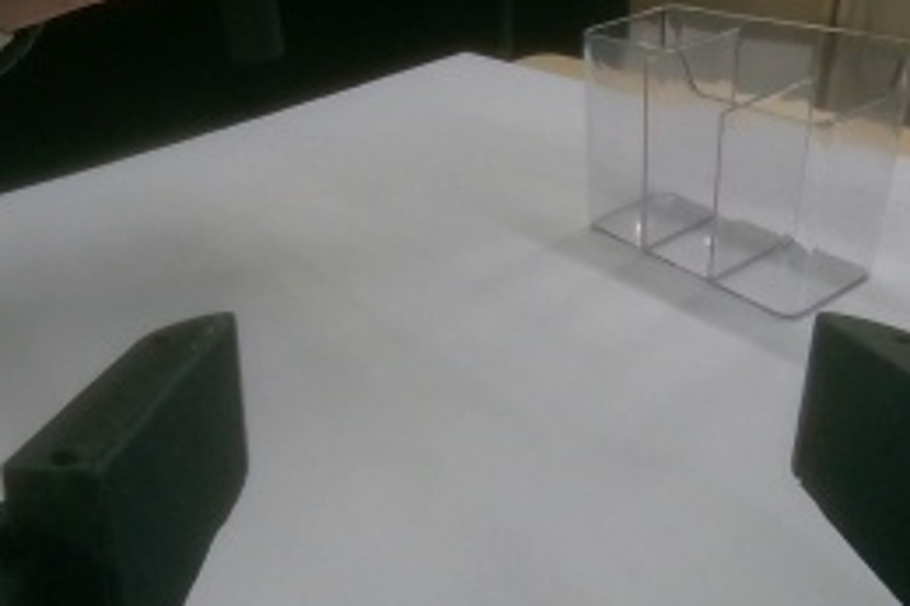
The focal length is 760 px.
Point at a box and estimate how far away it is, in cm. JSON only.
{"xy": [747, 148], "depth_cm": 30.4}
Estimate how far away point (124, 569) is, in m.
0.063
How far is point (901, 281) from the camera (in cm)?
33.2
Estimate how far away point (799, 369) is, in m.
0.294
